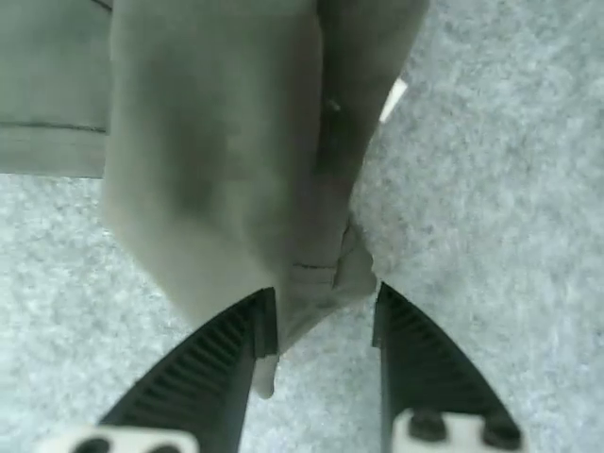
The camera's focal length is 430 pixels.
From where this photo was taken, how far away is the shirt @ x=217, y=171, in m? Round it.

Estimated at 0.15 metres.

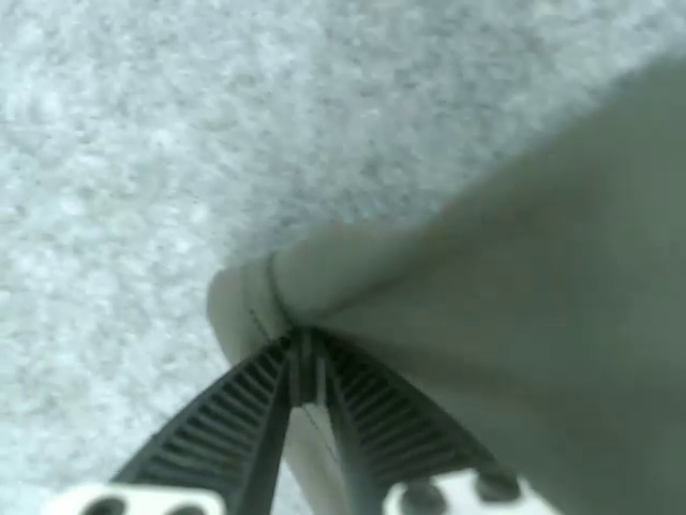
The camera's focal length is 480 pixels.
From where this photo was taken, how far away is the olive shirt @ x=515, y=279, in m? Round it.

Estimated at 0.12 metres.

